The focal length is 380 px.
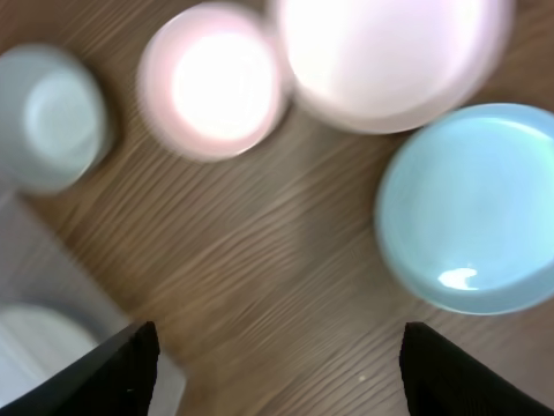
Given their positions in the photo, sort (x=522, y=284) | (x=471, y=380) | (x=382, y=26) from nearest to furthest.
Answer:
(x=471, y=380) < (x=382, y=26) < (x=522, y=284)

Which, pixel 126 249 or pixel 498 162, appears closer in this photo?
pixel 498 162

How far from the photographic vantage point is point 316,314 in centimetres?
37.7

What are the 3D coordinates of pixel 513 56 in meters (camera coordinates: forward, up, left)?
(0.317, 0.129, -0.201)

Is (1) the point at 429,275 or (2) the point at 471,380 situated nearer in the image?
(2) the point at 471,380

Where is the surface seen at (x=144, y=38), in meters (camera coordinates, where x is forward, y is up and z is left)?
(0.346, 0.158, 0.124)

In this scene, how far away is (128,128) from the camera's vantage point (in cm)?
36.3

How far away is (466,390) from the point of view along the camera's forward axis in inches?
2.47

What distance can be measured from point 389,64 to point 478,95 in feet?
0.268

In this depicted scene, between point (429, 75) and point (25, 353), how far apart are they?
0.506 metres

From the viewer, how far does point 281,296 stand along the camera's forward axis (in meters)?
0.377

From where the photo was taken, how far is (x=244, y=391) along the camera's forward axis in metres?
0.401

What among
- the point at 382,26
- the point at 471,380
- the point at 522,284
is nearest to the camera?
the point at 471,380

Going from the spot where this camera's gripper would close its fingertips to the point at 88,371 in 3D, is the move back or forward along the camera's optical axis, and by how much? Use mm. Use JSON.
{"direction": "back", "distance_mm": 28}

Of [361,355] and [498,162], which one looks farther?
[361,355]

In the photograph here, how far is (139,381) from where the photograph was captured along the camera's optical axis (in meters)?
0.086

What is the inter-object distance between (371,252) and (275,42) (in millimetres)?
212

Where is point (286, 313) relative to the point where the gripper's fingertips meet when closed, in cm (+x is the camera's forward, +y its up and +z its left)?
(28.5, -7.3, -1.1)

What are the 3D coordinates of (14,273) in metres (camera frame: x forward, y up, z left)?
(0.405, -0.072, 0.288)

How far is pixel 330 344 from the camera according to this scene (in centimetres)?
38.1

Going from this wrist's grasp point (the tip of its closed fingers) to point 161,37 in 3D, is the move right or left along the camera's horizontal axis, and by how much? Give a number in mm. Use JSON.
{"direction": "left", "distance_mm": 96}

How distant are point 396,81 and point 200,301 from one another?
0.932 ft

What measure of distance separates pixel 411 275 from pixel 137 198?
27.9 centimetres

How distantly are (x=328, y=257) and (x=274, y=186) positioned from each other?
0.086 m

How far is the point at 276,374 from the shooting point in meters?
0.393

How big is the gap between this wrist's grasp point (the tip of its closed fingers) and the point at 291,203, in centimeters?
26.8

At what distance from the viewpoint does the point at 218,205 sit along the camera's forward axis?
14.46 inches
